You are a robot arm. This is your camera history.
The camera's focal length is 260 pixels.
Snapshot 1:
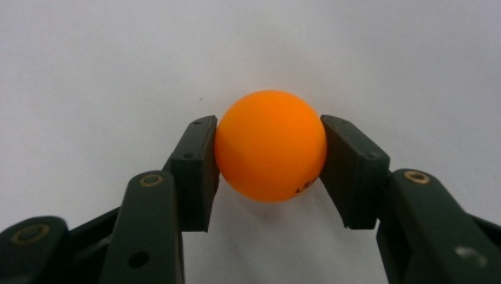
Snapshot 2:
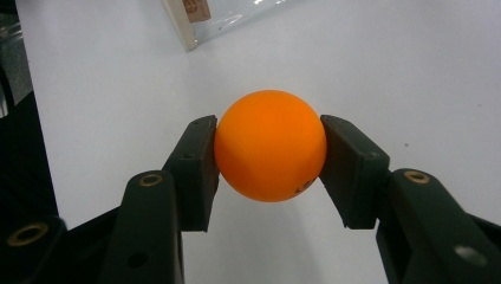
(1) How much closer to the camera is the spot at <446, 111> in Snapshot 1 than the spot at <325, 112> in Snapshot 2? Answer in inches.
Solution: 3.5 in
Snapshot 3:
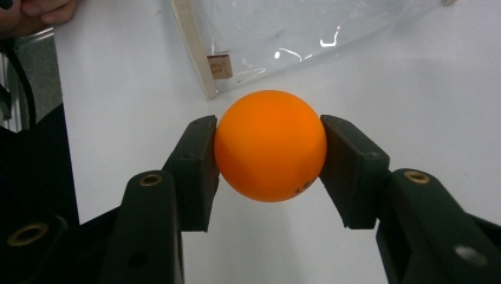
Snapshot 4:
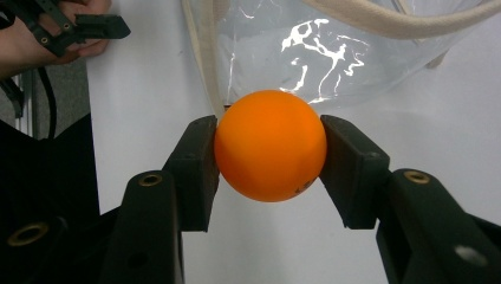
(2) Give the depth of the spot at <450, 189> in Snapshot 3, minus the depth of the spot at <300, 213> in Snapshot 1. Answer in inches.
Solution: 3.6 in
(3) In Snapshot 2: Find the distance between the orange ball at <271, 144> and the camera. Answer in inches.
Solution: ~3.4 in
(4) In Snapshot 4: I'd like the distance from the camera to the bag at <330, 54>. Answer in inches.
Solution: ~11.7 in
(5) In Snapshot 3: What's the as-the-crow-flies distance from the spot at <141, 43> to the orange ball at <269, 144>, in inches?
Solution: ~10.1 in
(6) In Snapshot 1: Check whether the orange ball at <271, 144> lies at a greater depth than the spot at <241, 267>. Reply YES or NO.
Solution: NO
